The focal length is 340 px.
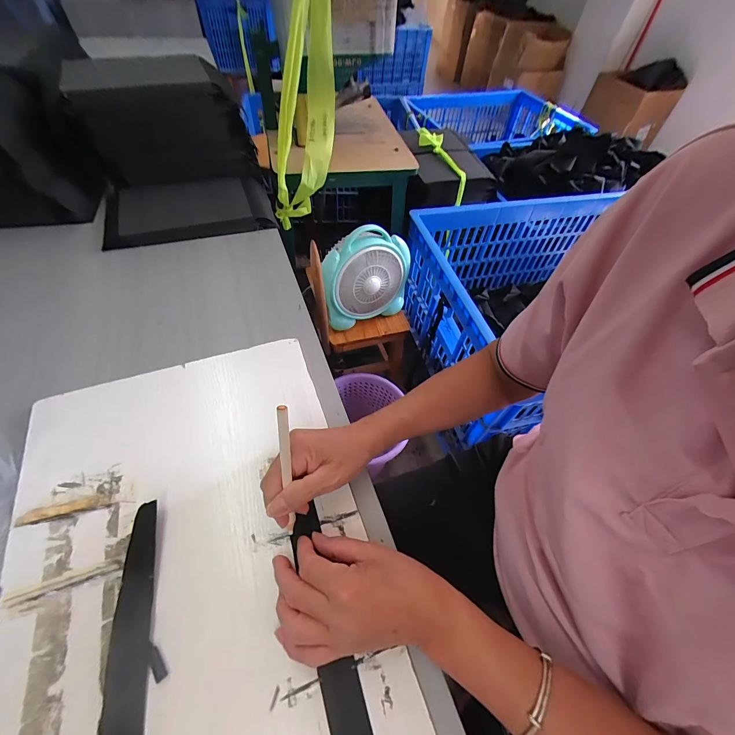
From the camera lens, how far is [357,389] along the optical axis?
1.022 meters

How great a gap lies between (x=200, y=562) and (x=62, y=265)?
51.1 cm

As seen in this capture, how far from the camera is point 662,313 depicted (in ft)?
0.671

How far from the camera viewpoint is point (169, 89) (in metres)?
0.528

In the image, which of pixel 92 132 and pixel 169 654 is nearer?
pixel 169 654

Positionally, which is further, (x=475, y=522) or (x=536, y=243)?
(x=536, y=243)

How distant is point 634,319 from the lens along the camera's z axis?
216mm

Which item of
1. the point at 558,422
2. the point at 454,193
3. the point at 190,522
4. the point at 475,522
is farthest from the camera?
the point at 454,193

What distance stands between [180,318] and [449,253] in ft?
2.804

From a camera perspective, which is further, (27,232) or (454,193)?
(454,193)

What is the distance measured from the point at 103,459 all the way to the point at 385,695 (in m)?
0.353

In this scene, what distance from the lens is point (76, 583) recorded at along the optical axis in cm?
30.3

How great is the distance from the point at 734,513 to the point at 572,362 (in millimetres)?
120

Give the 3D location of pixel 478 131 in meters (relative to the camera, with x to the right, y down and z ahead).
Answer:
(0.655, -1.390, 2.007)

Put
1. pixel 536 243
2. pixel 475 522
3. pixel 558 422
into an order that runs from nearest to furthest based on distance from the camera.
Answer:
pixel 558 422
pixel 475 522
pixel 536 243

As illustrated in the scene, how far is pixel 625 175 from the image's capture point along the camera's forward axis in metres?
1.176

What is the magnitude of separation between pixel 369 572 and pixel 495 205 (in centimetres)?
104.8

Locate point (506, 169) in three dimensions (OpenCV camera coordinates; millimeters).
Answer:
(521, -742, 1278)

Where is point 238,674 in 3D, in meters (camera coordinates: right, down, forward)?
(-0.104, 0.249, 0.277)

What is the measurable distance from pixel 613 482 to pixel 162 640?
1.213ft

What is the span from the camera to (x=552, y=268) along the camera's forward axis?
1253 mm

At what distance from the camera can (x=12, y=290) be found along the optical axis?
499mm

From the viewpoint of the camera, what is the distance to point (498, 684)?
0.251 meters
